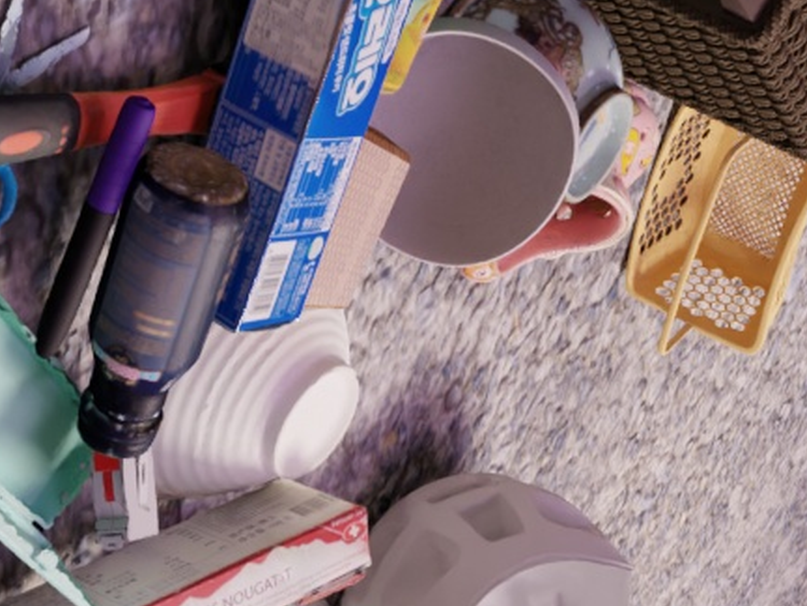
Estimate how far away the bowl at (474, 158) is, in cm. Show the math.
Opposite edges: (461, 18), (463, 268)
Physical span ≈ 13.8 cm
Span in the image = √((463 - 461)² + (268 - 18)²) = 250 px
Focal length ≈ 1710 px
Distance from the camera = focal length · physical span / span in the image = 1710 · 13.8 / 250 = 94.4 cm
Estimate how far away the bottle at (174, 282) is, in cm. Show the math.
Opposite edges: (204, 145), (96, 453)
Physical span ≈ 15.1 cm
Span in the image = √((204 - 96)² + (453 - 145)²) = 326 px
Distance from the camera = focal length · physical span / span in the image = 1710 · 15.1 / 326 = 79.2 cm
